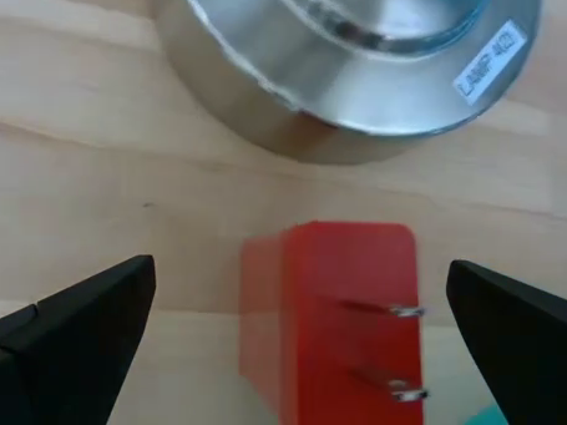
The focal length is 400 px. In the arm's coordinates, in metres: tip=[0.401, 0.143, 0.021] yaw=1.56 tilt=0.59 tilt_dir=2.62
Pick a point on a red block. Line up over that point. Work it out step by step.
Red block: at (339, 307)
Going straight down, the gripper lands at: (298, 275)
Offset right in the picture ≈ -0.004 m
Offset up in the picture ≈ -0.006 m
Picture right, in the arm's axes = (cos(yaw), sin(yaw)) = (cos(1.56), sin(1.56)) = (0.011, 1.000)
Picture up, in the arm's axes = (-sin(yaw), cos(yaw)) = (-1.000, 0.011)
Move = offset right × picture right + offset up × picture up = -0.004 × (0.011, 1.000) + (-0.006) × (-1.000, 0.011) = (0.006, -0.004) m
Goal = tip + move = (0.401, 0.143) + (0.006, -0.004) = (0.407, 0.139) m
Length of the move = √(0.006² + (-0.004)²) = 0.007 m
Already lined up (within 0.02 m)? 0.007 < 0.02, so yes
